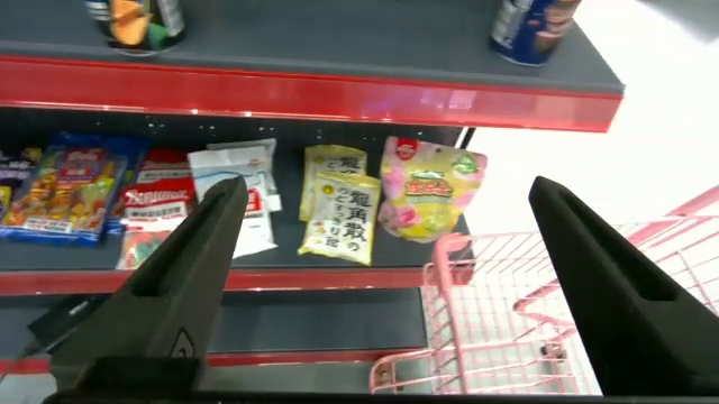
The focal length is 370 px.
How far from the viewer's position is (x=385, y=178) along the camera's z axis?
63.4 centimetres

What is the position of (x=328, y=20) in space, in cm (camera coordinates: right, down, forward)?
(-3.1, -19.2, 38.3)

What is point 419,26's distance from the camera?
398 mm

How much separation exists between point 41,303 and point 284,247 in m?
0.753

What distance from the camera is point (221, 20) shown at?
35.5 cm

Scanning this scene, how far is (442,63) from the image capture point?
0.358m

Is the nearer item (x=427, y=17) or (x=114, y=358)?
(x=114, y=358)

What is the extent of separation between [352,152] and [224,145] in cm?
26.9

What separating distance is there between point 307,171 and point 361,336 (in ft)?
1.576

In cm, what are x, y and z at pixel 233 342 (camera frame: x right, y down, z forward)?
(-32.2, 35.2, 95.1)

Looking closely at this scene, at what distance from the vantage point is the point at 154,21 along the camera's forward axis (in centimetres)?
29.3

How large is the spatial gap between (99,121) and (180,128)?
0.151m

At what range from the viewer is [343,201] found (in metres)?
0.717

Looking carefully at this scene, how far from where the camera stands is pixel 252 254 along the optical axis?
2.172 feet

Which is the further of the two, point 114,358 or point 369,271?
point 369,271

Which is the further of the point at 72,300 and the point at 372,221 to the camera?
the point at 72,300

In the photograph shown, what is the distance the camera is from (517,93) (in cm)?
36.0

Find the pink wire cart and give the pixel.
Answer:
(528, 336)
